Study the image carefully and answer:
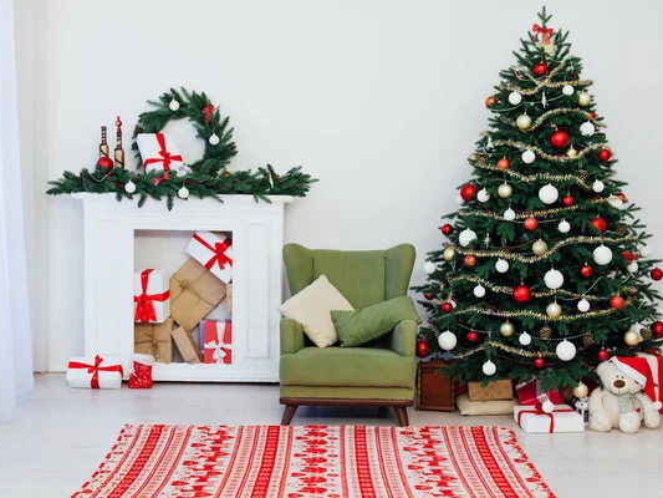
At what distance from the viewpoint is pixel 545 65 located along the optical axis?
480 centimetres

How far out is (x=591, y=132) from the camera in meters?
4.69

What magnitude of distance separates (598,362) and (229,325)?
2.27m

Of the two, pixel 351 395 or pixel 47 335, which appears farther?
pixel 47 335

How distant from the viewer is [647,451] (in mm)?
4163

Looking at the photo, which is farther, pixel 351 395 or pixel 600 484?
pixel 351 395

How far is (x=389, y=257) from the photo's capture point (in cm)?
515

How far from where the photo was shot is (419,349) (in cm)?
487

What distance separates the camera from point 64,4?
5.62 m

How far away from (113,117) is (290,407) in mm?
2362

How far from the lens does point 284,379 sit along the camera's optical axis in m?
4.42

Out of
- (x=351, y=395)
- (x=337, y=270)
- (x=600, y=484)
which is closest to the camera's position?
(x=600, y=484)

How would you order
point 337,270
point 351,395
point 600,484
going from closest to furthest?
point 600,484, point 351,395, point 337,270

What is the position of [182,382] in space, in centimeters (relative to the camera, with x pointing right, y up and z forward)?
(-94, -84, 550)

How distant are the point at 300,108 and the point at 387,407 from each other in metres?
2.04

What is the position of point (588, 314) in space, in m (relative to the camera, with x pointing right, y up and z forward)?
(1.37, -0.35, 4.63)

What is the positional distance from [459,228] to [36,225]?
2.73 metres

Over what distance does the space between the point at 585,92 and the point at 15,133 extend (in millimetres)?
3171

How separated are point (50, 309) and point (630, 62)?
414 cm

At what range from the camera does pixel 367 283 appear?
5167mm

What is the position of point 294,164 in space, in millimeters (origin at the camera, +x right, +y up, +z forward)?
(-243, 546, 5665)

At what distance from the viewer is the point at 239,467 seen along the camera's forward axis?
382 centimetres
